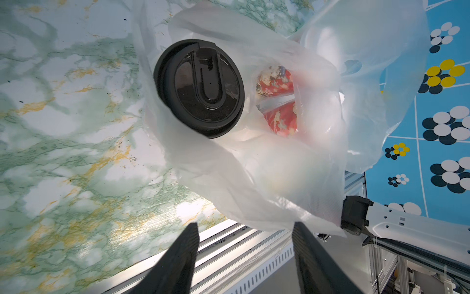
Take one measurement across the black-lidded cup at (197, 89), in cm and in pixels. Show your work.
Actual size ≈ 7.9 cm
Edges: (171, 112), (232, 60)
Size in pixels = √((232 - 171)² + (112 - 60)²) = 80 px
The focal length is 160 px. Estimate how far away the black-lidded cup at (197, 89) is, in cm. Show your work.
Distance = focal length × actual size / size in pixels = 160 × 7.9 / 80 = 15.8 cm
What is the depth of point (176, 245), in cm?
7.4
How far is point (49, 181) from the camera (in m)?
0.218
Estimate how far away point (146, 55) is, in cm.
28.0
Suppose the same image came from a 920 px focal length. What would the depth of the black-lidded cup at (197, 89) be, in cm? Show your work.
Distance = focal length × actual size / size in pixels = 920 × 7.9 / 80 = 90.8 cm
